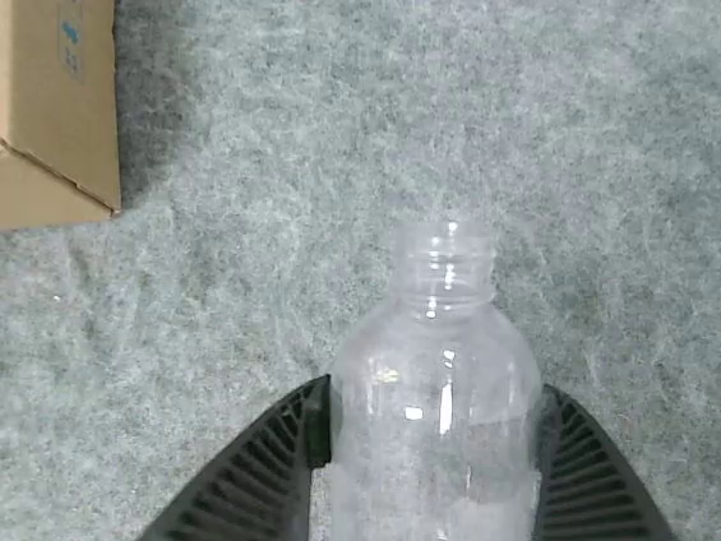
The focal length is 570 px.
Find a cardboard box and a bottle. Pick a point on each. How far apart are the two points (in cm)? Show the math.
Cardboard box: pixel (58, 98), depth: about 15.4 cm
Bottle: pixel (438, 383), depth: about 11.7 cm
Difference in the image plane: about 12.3 cm
Depth difference = 15.4 - 11.7 = 3.7 cm
Straight-line distance = sqrt(difference in the image plane^2 + depth difference^2) = sqrt(12.3^2 + 3.7^2) = 12.8 cm
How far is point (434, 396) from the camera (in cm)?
11.6
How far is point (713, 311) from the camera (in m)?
0.180
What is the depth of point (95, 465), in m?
0.177
